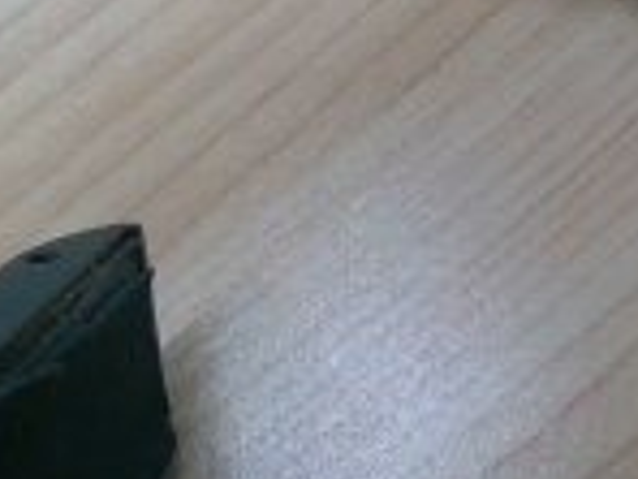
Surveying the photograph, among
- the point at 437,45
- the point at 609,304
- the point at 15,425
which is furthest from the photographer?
the point at 437,45

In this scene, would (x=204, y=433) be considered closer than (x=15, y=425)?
No

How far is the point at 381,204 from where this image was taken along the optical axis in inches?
4.48

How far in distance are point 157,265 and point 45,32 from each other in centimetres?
3.9

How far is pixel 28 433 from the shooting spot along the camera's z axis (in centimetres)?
7.2

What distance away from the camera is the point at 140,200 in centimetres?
11.9

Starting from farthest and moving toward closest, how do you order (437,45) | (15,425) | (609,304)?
1. (437,45)
2. (609,304)
3. (15,425)

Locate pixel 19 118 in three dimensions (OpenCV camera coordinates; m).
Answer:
(-0.037, -0.015, 0.127)

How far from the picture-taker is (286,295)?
0.110m

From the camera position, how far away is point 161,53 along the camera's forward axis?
0.423 feet

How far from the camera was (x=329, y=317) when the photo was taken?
10.8 centimetres

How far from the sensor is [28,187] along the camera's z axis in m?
0.122

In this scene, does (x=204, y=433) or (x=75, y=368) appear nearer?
(x=75, y=368)

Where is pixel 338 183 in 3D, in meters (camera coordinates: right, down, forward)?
(0.003, -0.007, 0.116)

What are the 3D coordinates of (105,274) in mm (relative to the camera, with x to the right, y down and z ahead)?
(-18, 3, 85)

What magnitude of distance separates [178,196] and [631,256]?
0.055m

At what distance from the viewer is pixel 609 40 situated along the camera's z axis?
12.1 cm

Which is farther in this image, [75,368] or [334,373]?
[334,373]

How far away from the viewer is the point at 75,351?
77 millimetres

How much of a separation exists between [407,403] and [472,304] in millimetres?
14

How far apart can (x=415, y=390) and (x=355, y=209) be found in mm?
24

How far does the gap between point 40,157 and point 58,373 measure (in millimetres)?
54

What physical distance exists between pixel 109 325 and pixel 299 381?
0.029 m
